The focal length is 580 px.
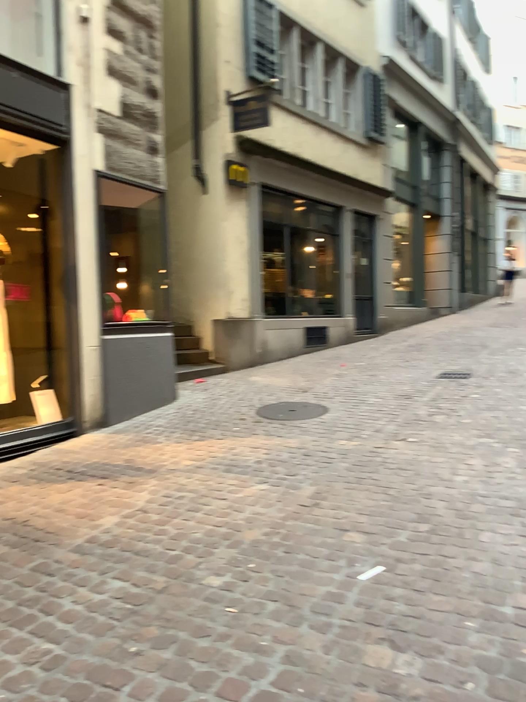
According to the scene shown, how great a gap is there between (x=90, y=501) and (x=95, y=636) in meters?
1.42

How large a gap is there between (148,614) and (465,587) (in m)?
1.28

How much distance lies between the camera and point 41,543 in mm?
3037

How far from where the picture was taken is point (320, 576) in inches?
99.0

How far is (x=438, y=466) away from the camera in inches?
147

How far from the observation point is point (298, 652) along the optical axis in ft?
6.61

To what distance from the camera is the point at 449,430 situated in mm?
4512

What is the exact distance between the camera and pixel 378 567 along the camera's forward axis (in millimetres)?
2541

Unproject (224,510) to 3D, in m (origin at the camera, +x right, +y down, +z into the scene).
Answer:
(-0.21, 0.95, 3.31)

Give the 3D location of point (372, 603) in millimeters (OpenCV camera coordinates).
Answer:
(433, 1016, 2271)

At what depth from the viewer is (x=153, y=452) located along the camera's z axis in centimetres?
451

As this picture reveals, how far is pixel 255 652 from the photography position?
6.68ft

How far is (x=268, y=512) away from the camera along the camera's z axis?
3236 mm

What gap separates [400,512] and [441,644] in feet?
3.67

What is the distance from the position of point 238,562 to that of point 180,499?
0.91 metres

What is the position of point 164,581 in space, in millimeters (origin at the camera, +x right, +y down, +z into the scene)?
(-431, 1050, 2564)
